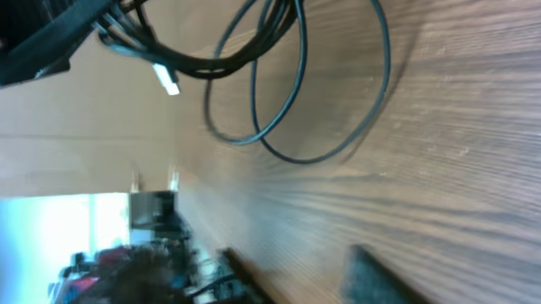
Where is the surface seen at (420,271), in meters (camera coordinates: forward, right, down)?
(0.240, 0.109, 0.087)

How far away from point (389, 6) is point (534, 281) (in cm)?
20.7

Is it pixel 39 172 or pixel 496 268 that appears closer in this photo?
pixel 496 268

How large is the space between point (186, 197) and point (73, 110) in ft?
1.14

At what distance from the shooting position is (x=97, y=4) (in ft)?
0.51

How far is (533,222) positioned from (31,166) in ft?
2.95

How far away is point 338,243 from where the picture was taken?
31.6 centimetres

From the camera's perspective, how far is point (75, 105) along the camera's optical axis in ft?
2.50

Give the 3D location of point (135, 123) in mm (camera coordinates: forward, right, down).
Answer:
(832, -357, -76)

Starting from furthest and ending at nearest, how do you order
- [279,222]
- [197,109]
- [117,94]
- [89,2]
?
[117,94] → [197,109] → [279,222] → [89,2]

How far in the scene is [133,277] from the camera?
7.4cm

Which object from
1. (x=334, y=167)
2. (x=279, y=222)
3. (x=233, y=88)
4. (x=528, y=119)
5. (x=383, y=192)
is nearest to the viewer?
(x=528, y=119)

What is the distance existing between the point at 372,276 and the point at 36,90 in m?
0.87

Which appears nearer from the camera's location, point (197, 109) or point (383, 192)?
point (383, 192)

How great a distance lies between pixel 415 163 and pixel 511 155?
0.06m

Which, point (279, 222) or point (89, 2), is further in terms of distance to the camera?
point (279, 222)

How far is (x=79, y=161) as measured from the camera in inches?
30.79

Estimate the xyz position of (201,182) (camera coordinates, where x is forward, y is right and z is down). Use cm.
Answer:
(69.1, -14.9, 6.6)

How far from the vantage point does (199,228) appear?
0.71 meters

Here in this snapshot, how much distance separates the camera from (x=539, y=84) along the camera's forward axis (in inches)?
6.86

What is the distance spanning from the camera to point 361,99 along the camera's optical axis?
0.939 feet

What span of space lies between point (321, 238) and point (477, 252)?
0.512ft

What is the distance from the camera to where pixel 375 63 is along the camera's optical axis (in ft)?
0.89
